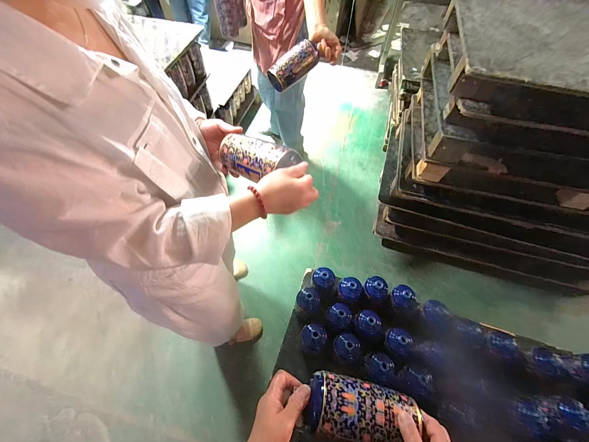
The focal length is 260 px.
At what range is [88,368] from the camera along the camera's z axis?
1149mm

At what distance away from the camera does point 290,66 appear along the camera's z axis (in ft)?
2.65

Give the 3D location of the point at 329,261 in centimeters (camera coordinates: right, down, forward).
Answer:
(18.7, 21.2, 138.8)

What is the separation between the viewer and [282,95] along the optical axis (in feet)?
4.66

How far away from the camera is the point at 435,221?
135.4 cm

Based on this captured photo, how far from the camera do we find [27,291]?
1317mm

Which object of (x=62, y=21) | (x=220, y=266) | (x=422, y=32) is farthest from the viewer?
(x=422, y=32)

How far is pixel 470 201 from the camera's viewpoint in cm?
125.7

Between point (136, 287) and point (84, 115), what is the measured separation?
0.36 metres

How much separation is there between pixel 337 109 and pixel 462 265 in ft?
5.01

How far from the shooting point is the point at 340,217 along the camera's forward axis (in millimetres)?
1676

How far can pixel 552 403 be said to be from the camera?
0.74m

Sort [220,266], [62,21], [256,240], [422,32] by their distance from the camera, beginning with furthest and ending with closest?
[422,32] → [256,240] → [220,266] → [62,21]

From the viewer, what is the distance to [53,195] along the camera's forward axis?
268mm

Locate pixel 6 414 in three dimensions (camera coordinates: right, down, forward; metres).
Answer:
(-1.154, 0.779, 1.052)

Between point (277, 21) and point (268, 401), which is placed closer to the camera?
point (268, 401)

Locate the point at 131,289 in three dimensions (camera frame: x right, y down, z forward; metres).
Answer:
(-0.332, 0.140, 0.533)

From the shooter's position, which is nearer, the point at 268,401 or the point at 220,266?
the point at 268,401

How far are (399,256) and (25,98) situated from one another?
58.81 inches

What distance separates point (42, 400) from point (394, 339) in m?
1.39

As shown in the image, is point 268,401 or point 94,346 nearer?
point 268,401

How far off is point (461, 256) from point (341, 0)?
7.551 feet

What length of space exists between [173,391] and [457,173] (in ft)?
4.84
